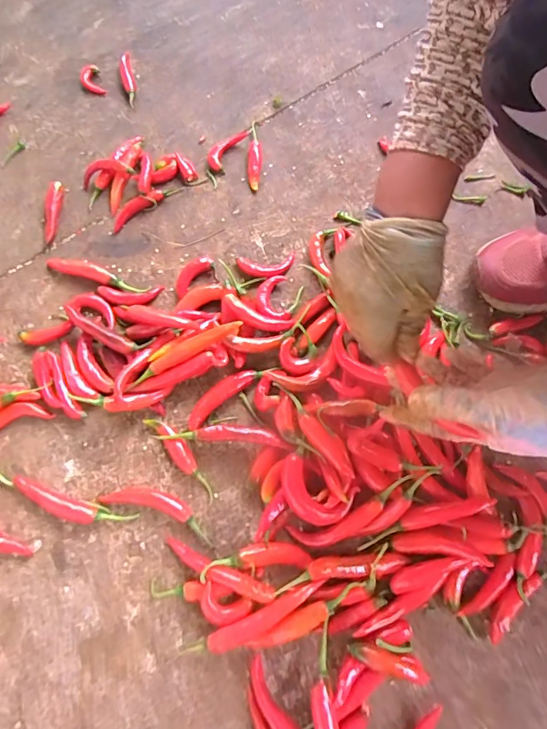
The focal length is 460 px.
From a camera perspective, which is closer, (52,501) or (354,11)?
(52,501)

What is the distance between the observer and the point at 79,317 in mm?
545

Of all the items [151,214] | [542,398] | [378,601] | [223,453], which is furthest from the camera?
[151,214]

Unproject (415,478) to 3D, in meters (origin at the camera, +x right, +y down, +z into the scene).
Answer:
(0.138, 0.099, 0.464)

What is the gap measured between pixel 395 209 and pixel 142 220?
37.4 centimetres

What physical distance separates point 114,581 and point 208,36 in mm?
724

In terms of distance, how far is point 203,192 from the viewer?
586 mm

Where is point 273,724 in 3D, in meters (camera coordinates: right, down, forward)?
(0.005, 0.294, 0.472)

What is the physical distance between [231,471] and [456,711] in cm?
29.2

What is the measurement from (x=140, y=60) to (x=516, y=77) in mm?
619

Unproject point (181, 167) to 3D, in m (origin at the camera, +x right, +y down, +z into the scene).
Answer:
(-0.121, -0.266, 0.582)

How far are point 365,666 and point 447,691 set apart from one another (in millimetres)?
82

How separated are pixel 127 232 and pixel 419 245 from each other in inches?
15.89

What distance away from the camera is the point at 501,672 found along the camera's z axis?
47.8cm

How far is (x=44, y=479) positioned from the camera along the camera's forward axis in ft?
1.78

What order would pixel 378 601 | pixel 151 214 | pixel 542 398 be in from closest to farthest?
pixel 542 398, pixel 378 601, pixel 151 214

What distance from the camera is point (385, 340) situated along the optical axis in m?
0.36

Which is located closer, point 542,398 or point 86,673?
point 542,398

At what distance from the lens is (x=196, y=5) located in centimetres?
65.1

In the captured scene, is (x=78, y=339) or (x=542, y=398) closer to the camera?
(x=542, y=398)

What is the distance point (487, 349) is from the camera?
20.66 inches

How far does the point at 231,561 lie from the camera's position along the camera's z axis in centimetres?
49.1

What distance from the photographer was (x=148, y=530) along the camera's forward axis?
1.717ft
